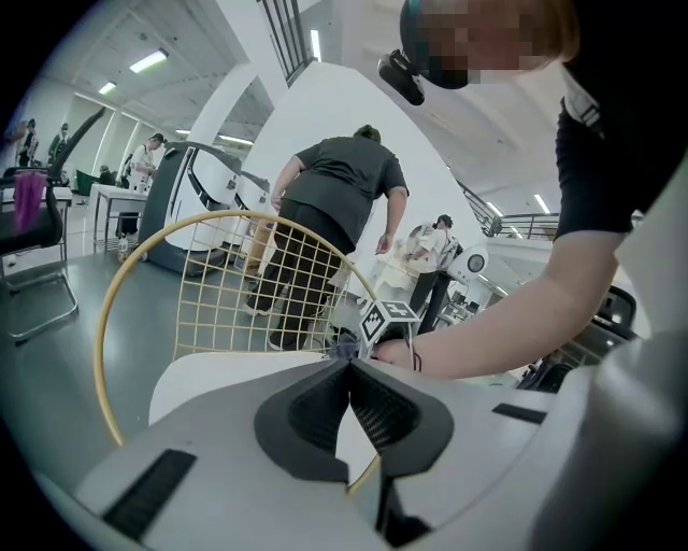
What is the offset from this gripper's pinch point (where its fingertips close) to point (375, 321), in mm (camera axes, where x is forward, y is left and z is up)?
(171, -42, -23)

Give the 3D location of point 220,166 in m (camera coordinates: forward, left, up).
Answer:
(0.930, 0.982, 0.870)

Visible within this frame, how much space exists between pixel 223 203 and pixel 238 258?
27.00 inches

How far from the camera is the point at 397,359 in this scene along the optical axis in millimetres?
237

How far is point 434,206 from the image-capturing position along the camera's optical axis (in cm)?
220.2

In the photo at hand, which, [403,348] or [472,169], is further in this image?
[472,169]

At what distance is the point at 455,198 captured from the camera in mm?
2210

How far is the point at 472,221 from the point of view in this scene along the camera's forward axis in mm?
2316

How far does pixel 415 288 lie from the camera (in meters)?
2.038

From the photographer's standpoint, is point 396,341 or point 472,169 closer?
point 396,341

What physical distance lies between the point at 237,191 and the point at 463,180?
8.355 metres

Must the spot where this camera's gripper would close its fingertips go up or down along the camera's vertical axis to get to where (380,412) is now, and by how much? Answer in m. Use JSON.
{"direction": "down", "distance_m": 0.020}

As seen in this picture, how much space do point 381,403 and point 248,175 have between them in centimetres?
220.5

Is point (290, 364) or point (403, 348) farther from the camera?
point (290, 364)

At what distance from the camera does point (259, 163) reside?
192.3 centimetres

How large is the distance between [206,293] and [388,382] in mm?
1508

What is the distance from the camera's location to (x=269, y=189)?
186.1 cm

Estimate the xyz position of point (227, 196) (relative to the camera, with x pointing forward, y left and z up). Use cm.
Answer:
(117.3, 106.9, 72.9)

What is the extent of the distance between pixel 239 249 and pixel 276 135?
5.941 ft

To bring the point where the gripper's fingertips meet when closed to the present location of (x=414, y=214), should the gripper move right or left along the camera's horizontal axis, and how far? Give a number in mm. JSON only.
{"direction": "right", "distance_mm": 973}

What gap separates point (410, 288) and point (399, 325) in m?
1.944

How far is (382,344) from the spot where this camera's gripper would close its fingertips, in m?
0.183

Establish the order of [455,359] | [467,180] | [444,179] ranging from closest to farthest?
[455,359] < [444,179] < [467,180]

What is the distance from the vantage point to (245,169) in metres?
1.949

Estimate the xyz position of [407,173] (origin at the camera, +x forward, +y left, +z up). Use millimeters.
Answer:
(2054, -881, 1516)

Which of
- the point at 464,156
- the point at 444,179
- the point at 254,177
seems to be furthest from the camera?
the point at 464,156

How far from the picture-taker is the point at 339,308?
6.542ft
